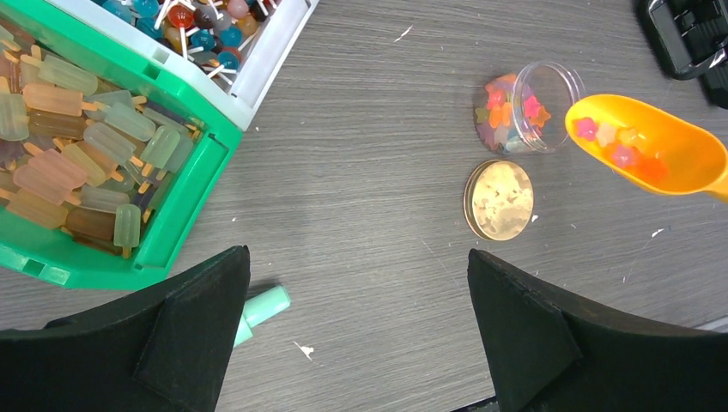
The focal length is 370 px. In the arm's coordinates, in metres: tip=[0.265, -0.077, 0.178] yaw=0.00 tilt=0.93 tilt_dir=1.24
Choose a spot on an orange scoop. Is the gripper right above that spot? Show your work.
Orange scoop: pixel (670, 142)
Where the gripper would land: (279, 228)
Gap right in the picture ≈ 0.286 m
Gap up in the picture ≈ 0.069 m
Picture right, in the arm's axes = (cos(yaw), sin(yaw)) = (cos(0.00), sin(0.00)) = (1.000, 0.000)
Picture up, in the arm's axes = (-sin(yaw), cos(yaw)) = (0.000, 1.000)
Move = gap right × picture right + gap up × picture up = 0.286 × (1.000, 0.000) + 0.069 × (0.000, 1.000) = (0.286, 0.069) m
Goal = tip + move = (0.265, -0.077) + (0.286, 0.069) = (0.551, -0.008) m
Distance to move = √(0.286² + 0.069²) = 0.294 m
Lined up (within 0.02 m)? 0.294 ≥ 0.02, so no
